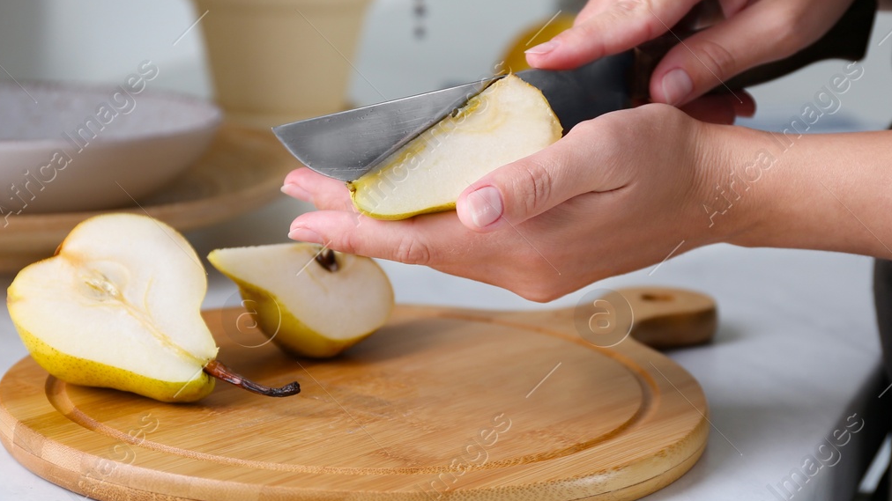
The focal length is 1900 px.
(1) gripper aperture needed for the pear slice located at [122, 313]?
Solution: 7.0 cm
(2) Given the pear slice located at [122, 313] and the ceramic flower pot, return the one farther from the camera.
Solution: the ceramic flower pot
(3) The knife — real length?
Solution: 24.4 cm
